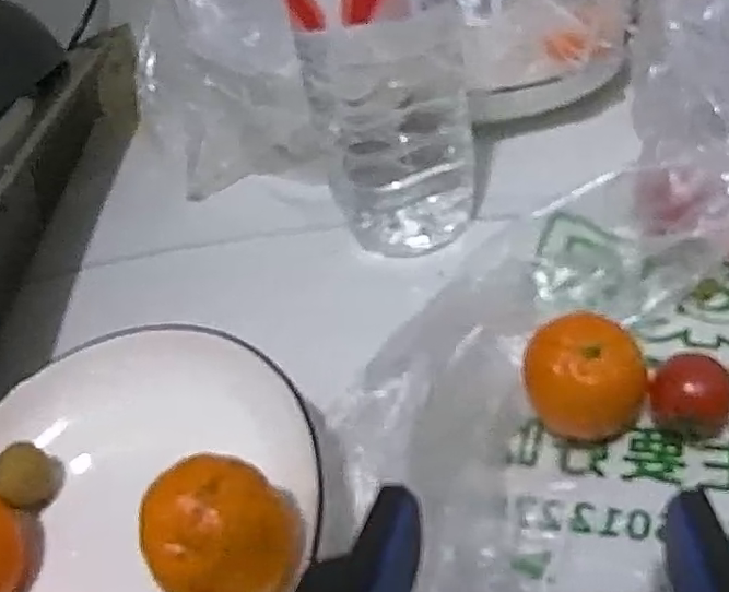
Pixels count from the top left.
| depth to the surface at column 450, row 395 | 7.6 inches |
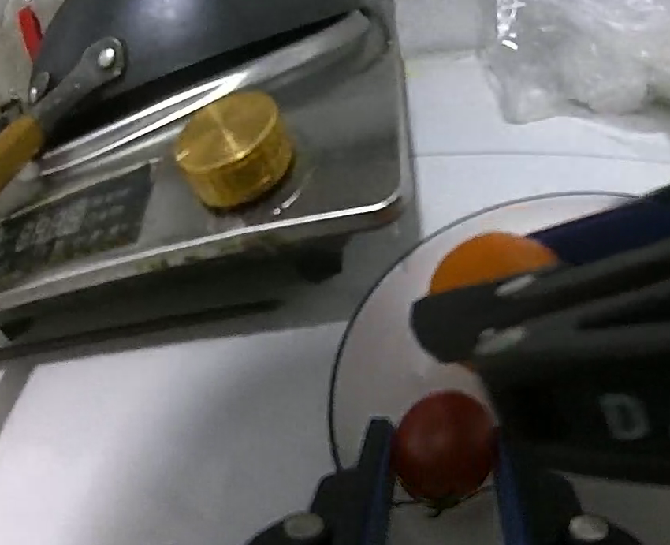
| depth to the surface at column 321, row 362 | 7.5 inches |
